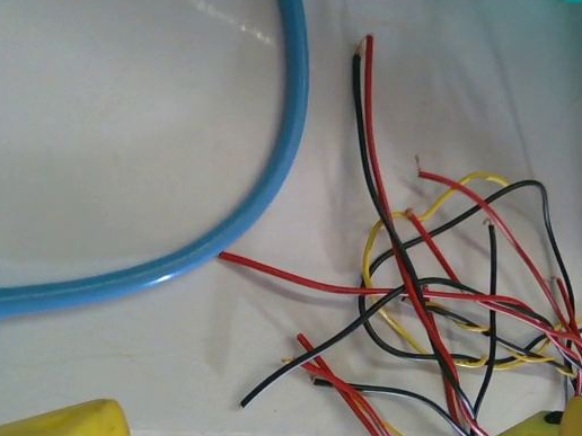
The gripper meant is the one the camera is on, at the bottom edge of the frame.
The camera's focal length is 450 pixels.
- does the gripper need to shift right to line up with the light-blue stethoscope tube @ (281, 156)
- No
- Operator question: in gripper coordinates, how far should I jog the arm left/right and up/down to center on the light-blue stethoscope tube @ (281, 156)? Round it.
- Left 2 cm and up 3 cm
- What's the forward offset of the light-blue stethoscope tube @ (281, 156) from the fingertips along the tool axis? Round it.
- 11 cm
